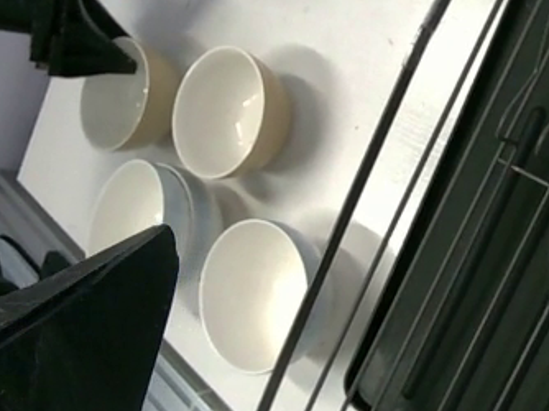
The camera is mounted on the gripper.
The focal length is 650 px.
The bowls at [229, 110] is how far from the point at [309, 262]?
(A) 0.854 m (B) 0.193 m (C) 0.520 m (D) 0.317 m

B

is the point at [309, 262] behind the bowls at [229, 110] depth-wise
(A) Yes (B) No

B

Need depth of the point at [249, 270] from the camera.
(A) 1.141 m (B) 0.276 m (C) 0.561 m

C

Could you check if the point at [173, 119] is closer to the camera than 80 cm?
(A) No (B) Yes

B

